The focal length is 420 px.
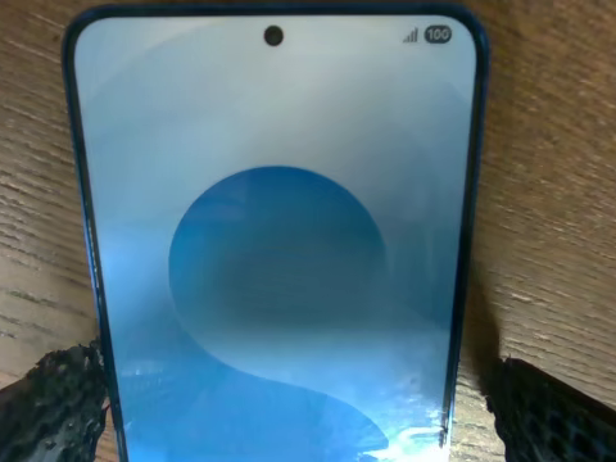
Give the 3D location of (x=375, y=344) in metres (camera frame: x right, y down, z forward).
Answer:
(0.015, 0.025, 0.090)

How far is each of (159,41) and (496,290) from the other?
8.8 centimetres

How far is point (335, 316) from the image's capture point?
0.088m

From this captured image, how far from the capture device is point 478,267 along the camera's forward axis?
9.5 centimetres

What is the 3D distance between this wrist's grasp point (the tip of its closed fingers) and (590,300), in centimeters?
7.0

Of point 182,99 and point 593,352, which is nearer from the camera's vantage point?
point 182,99

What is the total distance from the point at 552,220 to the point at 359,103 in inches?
2.06

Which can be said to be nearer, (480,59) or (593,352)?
(480,59)

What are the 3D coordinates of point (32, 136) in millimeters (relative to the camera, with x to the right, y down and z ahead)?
(-57, -20, 86)

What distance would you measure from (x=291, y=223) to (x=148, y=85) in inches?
1.47

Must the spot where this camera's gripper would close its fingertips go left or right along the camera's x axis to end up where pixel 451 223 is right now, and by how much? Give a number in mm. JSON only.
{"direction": "right", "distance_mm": 30}

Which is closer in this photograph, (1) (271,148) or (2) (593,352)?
(1) (271,148)

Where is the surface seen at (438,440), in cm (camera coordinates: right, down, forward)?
(3.1, 4.9, 9.7)

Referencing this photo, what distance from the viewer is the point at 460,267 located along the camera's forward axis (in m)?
0.087

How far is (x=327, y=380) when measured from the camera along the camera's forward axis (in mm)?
92

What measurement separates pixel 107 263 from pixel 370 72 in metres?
0.065

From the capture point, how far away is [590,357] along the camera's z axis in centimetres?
10.2

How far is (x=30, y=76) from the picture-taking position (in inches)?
3.28

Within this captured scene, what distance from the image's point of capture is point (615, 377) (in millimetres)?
103

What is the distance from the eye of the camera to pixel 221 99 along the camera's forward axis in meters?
0.077

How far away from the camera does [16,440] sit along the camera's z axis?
0.223ft

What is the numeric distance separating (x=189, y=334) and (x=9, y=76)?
6.4 centimetres

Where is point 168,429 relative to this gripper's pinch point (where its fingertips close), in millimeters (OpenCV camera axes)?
(-31, 12, 1)

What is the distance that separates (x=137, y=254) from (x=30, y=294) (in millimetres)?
32
